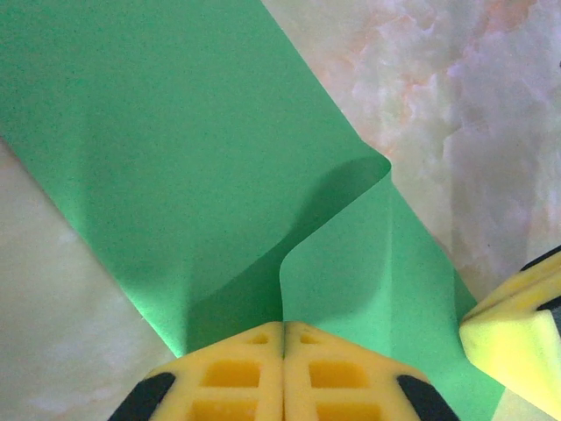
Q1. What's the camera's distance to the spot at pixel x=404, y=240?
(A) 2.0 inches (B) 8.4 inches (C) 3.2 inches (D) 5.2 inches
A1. (D) 5.2 inches

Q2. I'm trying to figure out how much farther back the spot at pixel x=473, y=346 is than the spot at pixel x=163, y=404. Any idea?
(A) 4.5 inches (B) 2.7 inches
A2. (B) 2.7 inches

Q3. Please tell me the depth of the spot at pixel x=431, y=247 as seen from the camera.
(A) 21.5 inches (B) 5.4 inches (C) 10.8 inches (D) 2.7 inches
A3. (B) 5.4 inches

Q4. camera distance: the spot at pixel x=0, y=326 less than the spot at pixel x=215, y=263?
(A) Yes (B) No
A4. (A) Yes

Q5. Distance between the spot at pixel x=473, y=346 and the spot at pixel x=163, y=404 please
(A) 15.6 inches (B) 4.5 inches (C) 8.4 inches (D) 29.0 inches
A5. (B) 4.5 inches

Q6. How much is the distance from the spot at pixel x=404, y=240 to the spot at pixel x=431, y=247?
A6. 0.5 inches.

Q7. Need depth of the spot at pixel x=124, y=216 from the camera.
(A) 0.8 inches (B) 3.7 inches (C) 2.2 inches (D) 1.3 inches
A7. (B) 3.7 inches

